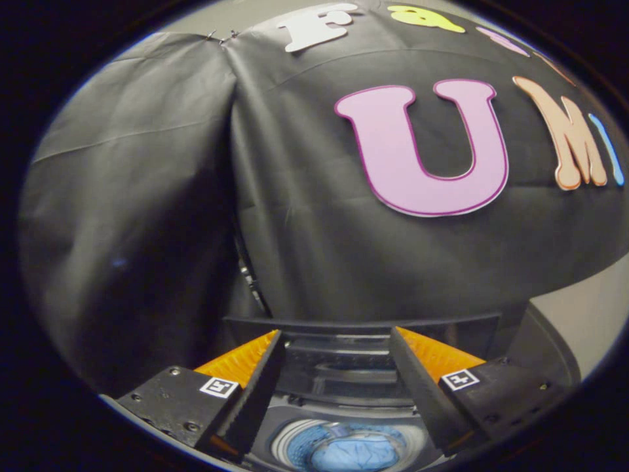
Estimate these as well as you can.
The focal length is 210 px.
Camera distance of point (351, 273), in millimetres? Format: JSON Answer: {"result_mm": 404}
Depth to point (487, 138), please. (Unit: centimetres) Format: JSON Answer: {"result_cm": 23.5}
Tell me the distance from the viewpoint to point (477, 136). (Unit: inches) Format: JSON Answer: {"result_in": 9.6}
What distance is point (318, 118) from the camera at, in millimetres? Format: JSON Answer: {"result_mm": 341}
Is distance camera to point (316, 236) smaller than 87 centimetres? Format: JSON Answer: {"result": true}
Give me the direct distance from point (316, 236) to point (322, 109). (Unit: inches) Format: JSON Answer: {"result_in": 11.1}
